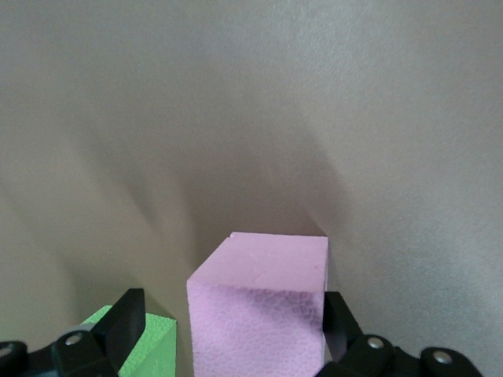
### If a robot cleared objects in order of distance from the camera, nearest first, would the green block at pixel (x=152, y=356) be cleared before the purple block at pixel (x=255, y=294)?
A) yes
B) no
B) no

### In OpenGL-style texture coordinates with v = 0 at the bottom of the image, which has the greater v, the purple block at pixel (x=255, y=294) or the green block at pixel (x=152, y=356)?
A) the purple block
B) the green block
A) the purple block

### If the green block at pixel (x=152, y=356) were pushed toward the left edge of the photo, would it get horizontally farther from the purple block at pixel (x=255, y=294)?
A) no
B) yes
B) yes

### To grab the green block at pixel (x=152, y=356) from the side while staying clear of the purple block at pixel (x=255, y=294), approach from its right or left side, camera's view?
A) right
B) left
B) left

